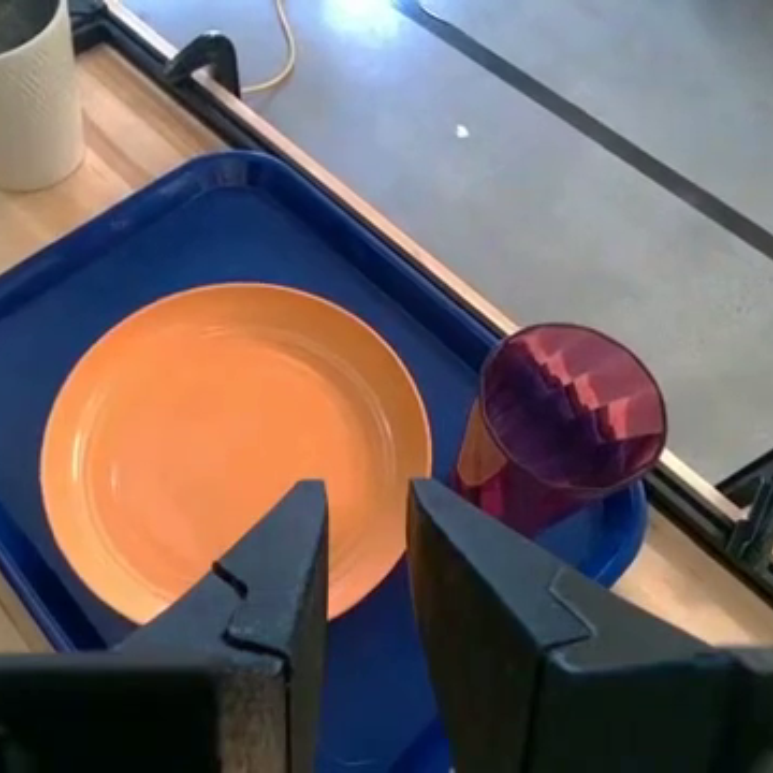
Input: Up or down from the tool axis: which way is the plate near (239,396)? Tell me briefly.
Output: You'd move down.
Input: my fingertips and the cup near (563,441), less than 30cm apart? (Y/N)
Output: Y.
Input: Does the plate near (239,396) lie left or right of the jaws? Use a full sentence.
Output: Horizontally, the plate near (239,396) is offset from the gripper to the left.
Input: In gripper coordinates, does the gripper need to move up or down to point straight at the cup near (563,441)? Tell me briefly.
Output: The gripper should go down.
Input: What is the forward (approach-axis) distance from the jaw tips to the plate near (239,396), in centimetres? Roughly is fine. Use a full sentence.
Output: Projected onto the approach axis, the distance from the fingertips to the plate near (239,396) comes to 37cm.
